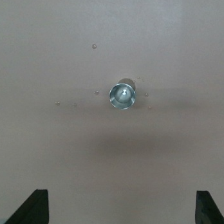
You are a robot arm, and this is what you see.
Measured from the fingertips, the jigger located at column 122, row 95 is 30.4 cm away.
